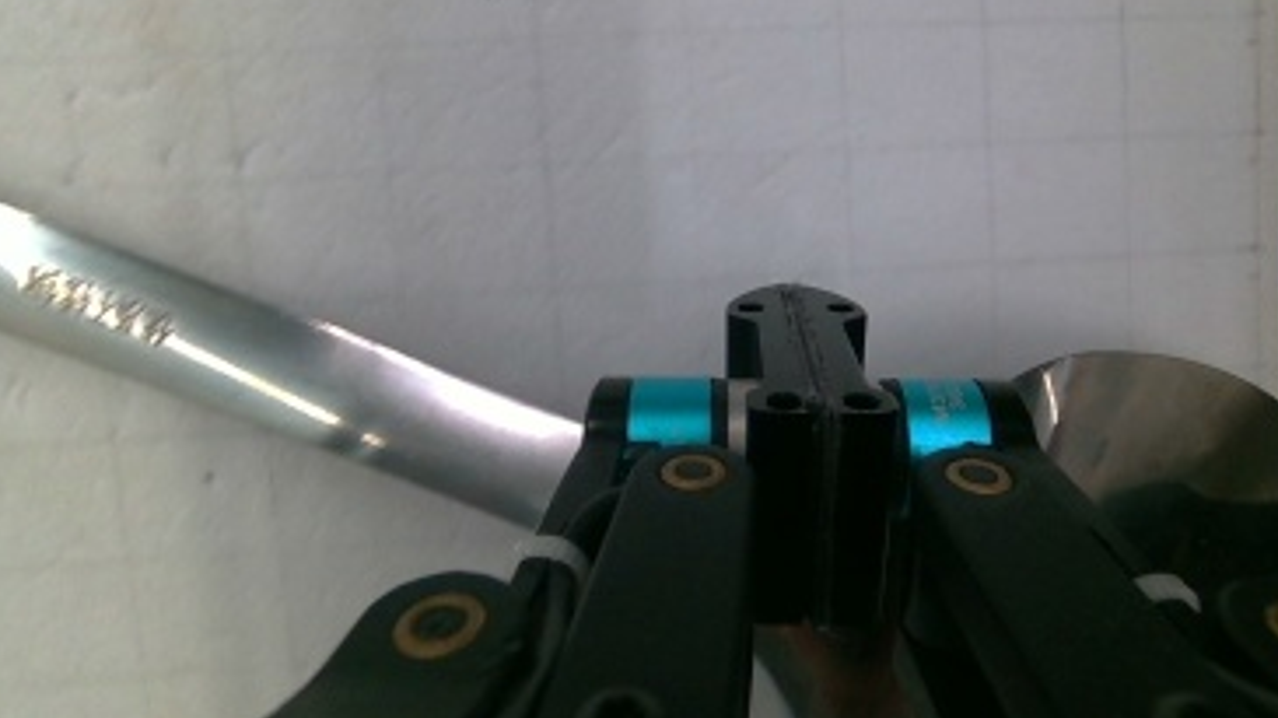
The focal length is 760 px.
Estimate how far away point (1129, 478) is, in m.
0.112
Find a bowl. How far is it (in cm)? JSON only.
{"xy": [1178, 460], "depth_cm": 11.1}
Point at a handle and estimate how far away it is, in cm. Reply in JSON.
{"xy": [292, 373], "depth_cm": 11.4}
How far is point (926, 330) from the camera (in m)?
0.126
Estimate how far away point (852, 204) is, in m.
0.123
